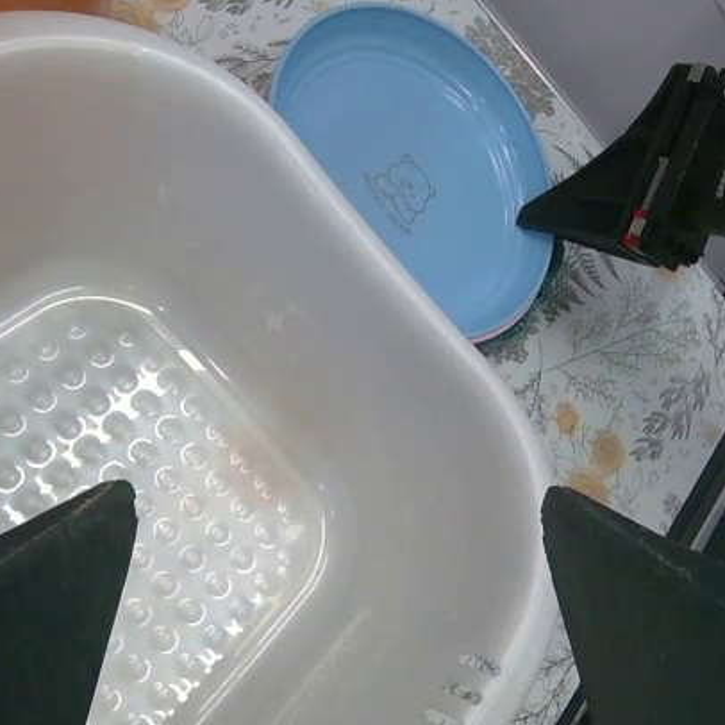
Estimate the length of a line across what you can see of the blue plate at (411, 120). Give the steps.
True size ~ 19.7 cm
Opposite edges: (324, 16), (543, 279)
Apparent size = sqrt((543 - 324)**2 + (279 - 16)**2) = 342 px
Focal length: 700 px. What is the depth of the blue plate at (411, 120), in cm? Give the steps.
Distance from the camera = focal length * true size / apparent size = 700 * 19.7 / 342 = 40.3 cm
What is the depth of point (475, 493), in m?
0.281
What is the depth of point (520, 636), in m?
0.245
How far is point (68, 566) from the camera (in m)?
0.115
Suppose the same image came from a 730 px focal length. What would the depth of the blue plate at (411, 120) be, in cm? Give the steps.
Distance from the camera = focal length * true size / apparent size = 730 * 19.7 / 342 = 42.0 cm
